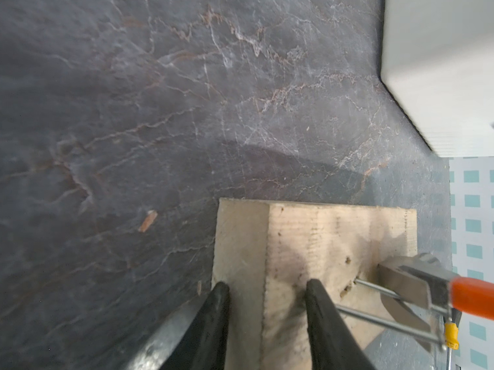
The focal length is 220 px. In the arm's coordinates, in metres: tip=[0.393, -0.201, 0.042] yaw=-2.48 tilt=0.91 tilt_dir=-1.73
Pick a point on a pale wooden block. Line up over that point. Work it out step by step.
Pale wooden block: pixel (330, 239)
Where the gripper would land: (266, 295)
Gap right in the picture ≈ 0.033 m
Gap up in the picture ≈ 0.019 m
Picture right, in the arm's axes = (cos(yaw), sin(yaw)) = (cos(-2.48), sin(-2.48)) = (-0.789, -0.614)
Picture up, in the arm's axes = (-sin(yaw), cos(yaw)) = (0.614, -0.789)
Move = gap right * picture right + gap up * picture up = 0.033 * (-0.789, -0.614) + 0.019 * (0.614, -0.789) = (-0.014, -0.035) m
Goal = tip + move = (0.393, -0.201) + (-0.014, -0.035) = (0.379, -0.236) m
Length of the move = sqrt((-0.014)^2 + (-0.035)^2) = 0.038 m
Lined up to begin with (within 0.02 m)? 0.038 >= 0.02, so no
